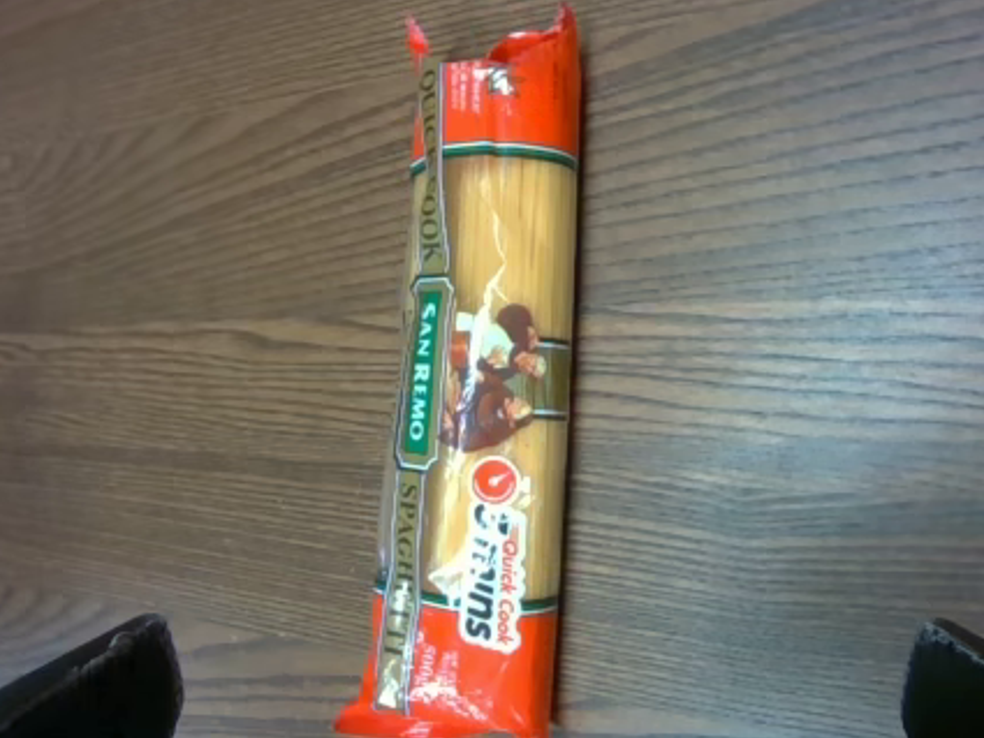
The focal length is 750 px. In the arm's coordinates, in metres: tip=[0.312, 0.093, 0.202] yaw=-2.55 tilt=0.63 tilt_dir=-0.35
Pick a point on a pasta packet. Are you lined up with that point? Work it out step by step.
Pasta packet: at (478, 410)
Going straight down, the gripper lands at: (756, 507)
Offset right in the image ≈ -0.102 m
Offset up in the image ≈ 0.037 m
Image right, in the arm's axes = (cos(yaw), sin(yaw)) = (cos(-2.55), sin(-2.55)) = (-0.830, -0.558)
Image up, in the arm's axes = (-sin(yaw), cos(yaw)) = (0.558, -0.830)
Move = offset right * image right + offset up * image up = -0.102 * (-0.830, -0.558) + 0.037 * (0.558, -0.830) = (0.105, 0.026) m
Goal = tip + move = (0.312, 0.093) + (0.105, 0.026) = (0.417, 0.119) m
Length of the move = sqrt(0.105^2 + 0.026^2) = 0.108 m
Lined up (within 0.02 m)? 0.108 >= 0.02, so no
